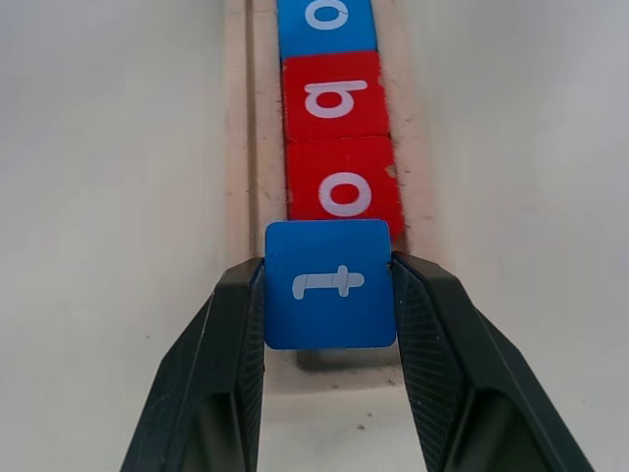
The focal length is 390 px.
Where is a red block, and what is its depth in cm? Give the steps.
Pixel: (332, 90)
Edge pixels: (284, 99), (383, 92)
Size in pixels = √((383 − 284)² + (99 − 92)²) = 99 px
Physical size ≈ 3.0 cm
Distance = focal length × physical size / size in pixels = 390 × 3.0 / 99 = 11.8 cm
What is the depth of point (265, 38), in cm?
13.1
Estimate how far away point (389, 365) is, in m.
0.103
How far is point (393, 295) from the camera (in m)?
0.092
